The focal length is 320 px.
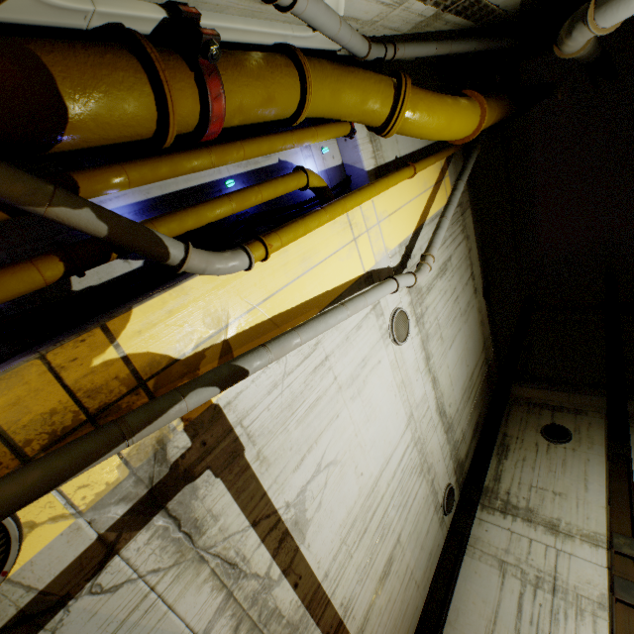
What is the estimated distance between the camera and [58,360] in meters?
2.55

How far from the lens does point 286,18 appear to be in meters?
3.92

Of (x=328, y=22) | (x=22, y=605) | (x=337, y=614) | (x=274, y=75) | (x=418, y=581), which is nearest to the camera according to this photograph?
(x=22, y=605)

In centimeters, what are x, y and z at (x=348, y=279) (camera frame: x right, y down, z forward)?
(54, -64, 549)

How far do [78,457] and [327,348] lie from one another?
340 cm

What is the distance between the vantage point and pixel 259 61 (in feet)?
12.4

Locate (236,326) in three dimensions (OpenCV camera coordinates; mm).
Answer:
(-967, 113, 3797)

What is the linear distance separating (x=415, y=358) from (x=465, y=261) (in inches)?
182

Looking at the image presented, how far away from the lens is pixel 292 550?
447cm

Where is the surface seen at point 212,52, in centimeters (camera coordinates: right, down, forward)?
(-98, -250, 299)

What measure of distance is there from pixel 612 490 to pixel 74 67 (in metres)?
13.4

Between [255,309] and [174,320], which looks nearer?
[174,320]

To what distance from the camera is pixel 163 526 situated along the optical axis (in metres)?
3.16

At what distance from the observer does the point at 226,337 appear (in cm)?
370

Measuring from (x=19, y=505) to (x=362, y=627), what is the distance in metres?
6.39

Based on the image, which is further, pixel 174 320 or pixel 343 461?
pixel 343 461

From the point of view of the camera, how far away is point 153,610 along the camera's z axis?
308 cm

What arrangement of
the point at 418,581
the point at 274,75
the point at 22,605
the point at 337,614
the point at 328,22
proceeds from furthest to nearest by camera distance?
the point at 418,581 > the point at 337,614 > the point at 274,75 > the point at 328,22 > the point at 22,605

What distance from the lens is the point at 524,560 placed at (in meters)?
8.00

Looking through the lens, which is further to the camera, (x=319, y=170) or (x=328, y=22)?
(x=319, y=170)

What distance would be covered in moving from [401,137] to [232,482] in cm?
735

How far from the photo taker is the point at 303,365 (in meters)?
4.65

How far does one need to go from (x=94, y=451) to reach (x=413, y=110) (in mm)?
6366
